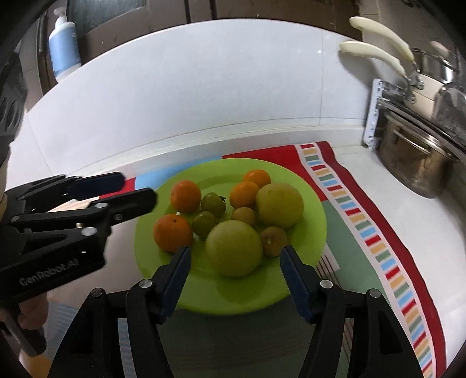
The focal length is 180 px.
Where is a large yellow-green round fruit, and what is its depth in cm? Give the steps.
Location: (233, 244)
Opposite edges: (209, 260), (259, 236)
Apparent span = √((259 - 209)² + (260 - 236)²) = 55 px
Actual span ≈ 4.6 cm
Depth = focal length · actual span / apparent span = 180 · 4.6 / 55 = 15.1 cm
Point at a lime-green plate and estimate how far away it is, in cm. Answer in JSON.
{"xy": [207, 293], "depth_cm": 13.8}
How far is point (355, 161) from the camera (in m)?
0.285
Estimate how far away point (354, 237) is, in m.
0.173
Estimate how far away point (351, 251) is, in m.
0.161
